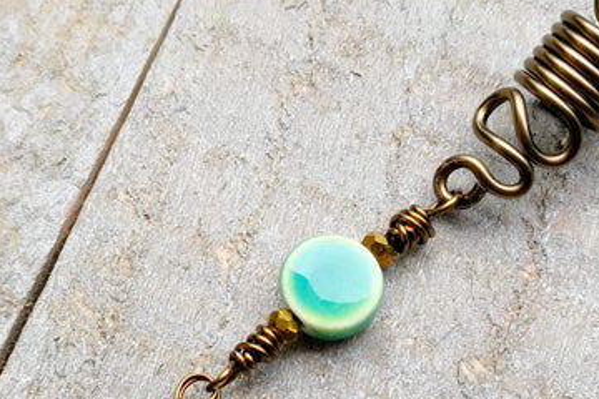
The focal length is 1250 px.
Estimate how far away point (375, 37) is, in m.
0.179
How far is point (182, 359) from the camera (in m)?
0.164
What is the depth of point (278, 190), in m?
0.172
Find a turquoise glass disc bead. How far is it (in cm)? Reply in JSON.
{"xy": [331, 286], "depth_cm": 16.1}
